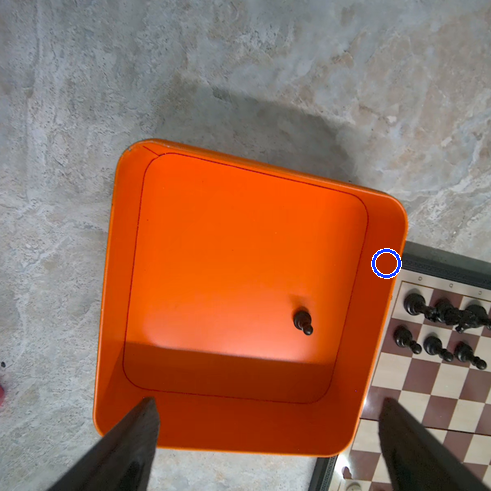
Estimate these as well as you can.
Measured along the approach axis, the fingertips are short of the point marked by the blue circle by 4.4 inches.
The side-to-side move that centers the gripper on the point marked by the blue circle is 3.4 inches right.
